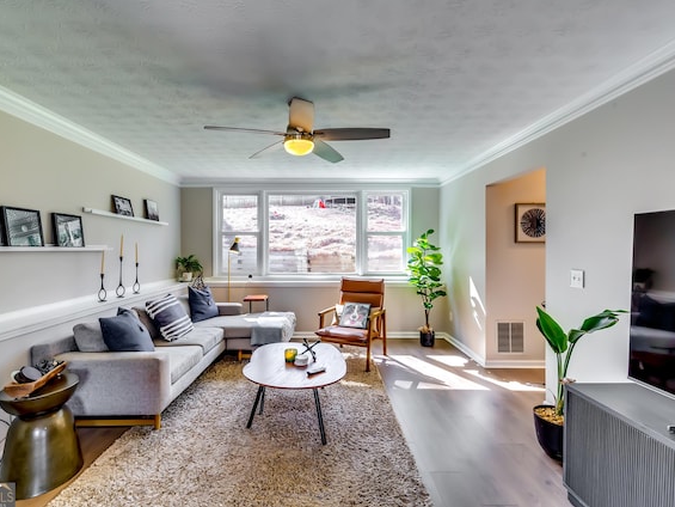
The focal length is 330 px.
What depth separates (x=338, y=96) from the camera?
2.34 meters

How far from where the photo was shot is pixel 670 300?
169cm

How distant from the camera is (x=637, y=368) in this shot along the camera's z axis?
187 centimetres

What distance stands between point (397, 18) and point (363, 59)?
1.17ft

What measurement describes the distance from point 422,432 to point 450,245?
294 centimetres

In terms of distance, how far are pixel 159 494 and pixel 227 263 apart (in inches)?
146

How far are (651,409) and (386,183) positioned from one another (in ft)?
13.4

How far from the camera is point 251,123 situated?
2.83m

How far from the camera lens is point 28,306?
2378mm

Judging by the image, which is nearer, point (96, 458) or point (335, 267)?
point (96, 458)

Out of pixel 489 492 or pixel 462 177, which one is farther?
pixel 462 177

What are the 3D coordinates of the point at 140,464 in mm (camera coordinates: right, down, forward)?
(-1254, 1339, 2062)

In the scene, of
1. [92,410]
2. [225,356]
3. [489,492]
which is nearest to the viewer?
[489,492]

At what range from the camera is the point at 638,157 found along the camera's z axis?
2.10 meters

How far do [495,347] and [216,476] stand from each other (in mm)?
3214

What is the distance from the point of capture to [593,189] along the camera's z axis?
245cm

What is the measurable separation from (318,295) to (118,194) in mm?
2917

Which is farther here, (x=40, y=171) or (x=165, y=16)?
(x=40, y=171)

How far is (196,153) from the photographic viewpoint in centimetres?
372

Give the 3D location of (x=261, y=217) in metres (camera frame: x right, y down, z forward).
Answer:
(-1.22, -0.57, 5.23)

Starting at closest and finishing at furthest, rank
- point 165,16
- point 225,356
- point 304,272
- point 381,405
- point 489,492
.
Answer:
point 165,16
point 489,492
point 381,405
point 225,356
point 304,272

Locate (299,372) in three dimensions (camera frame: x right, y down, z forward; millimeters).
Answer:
(-304, 926, 2593)

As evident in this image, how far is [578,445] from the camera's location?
72.7 inches
